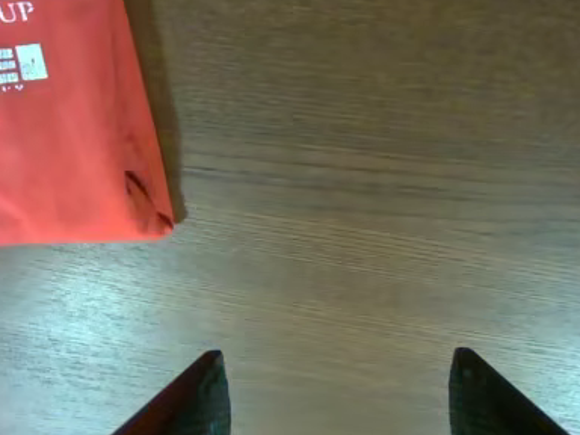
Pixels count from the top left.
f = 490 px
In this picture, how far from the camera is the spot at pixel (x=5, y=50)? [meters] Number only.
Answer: 0.216
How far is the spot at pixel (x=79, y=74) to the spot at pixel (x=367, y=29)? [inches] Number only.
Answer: 4.9
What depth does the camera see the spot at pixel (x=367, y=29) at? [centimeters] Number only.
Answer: 20.3
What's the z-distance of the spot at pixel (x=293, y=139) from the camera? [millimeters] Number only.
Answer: 228
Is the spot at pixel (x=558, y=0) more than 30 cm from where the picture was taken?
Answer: nope
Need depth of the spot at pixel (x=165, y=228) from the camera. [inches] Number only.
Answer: 9.8
